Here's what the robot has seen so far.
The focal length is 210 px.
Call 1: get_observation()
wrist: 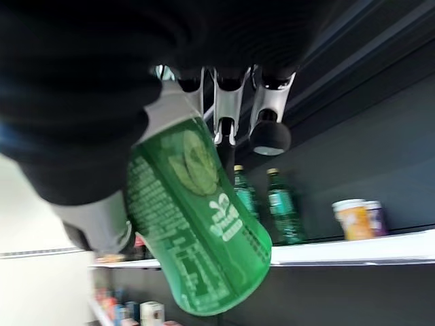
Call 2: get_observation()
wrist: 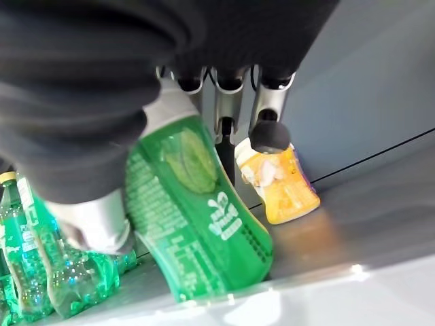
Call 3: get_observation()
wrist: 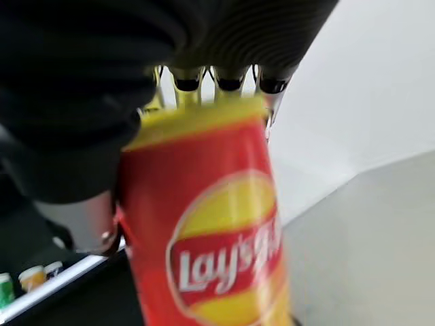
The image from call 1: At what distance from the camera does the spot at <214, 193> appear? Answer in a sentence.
The spot at <214, 193> is at a depth of 3.3 inches.
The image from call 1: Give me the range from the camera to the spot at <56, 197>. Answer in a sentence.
Measured from the camera, the spot at <56, 197> is 2.5 inches away.
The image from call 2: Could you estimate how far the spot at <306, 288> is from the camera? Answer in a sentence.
From where the picture was taken, the spot at <306, 288> is about 2.6 inches away.
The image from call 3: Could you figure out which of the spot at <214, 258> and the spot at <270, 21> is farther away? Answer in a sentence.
Between the spot at <214, 258> and the spot at <270, 21>, the more distant from the lens is the spot at <214, 258>.
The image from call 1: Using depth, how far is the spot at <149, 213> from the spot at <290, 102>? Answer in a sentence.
The real-world distance between the spot at <149, 213> and the spot at <290, 102> is approximately 27.6 inches.
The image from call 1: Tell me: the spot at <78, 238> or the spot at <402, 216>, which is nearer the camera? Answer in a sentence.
Looking at the spot at <78, 238> and the spot at <402, 216>, what sits nearer the lens is the spot at <78, 238>.
